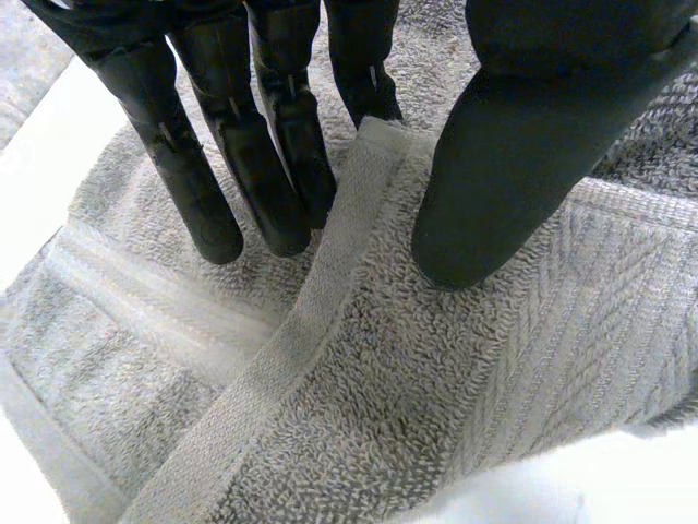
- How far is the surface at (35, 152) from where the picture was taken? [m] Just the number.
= 0.466
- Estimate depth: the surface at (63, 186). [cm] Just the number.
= 39.6
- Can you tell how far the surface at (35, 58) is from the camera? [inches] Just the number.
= 21.0
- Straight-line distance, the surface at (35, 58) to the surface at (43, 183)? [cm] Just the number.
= 23.5
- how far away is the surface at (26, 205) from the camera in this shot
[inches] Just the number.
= 16.1
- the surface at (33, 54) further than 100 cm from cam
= No
